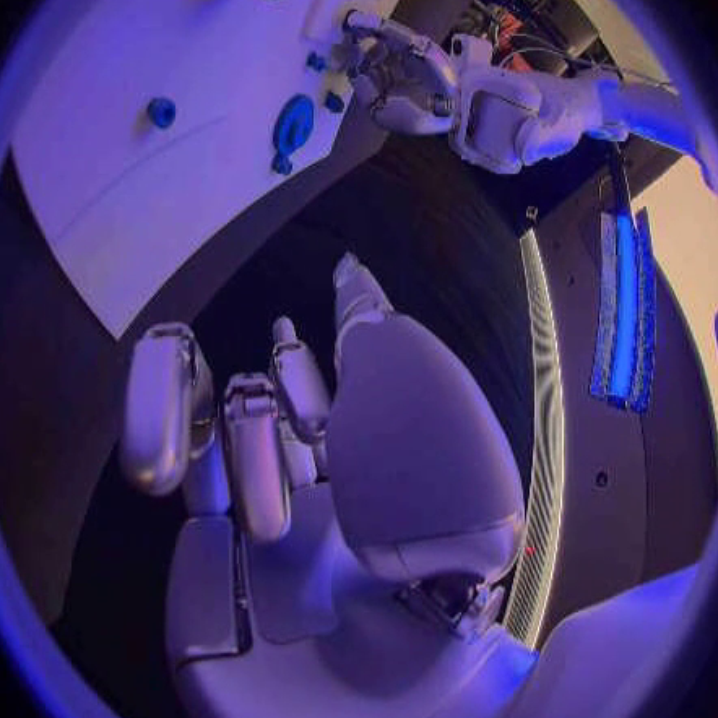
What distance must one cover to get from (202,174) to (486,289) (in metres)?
1.454

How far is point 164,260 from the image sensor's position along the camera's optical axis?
0.474 ft

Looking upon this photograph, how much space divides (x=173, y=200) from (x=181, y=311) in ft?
0.449

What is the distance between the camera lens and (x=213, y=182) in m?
0.149

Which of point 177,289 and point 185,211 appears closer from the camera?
point 185,211

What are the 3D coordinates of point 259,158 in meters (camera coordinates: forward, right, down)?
(0.184, -0.109, -0.176)

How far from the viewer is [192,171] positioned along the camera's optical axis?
11.7 centimetres

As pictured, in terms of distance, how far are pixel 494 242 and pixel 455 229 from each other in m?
0.620

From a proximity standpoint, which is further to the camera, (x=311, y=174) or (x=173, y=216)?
(x=311, y=174)

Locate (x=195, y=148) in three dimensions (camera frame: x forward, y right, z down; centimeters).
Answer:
(10.6, -12.3, -12.7)

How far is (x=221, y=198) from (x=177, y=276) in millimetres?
83

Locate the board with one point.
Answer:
(132, 192)

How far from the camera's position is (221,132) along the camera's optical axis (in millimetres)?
118

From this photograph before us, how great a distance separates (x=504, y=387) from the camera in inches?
41.35

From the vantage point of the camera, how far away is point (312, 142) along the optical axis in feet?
0.848

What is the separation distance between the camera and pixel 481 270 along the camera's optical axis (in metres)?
1.262

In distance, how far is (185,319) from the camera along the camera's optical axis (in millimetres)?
237

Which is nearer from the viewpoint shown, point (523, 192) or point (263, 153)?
point (263, 153)
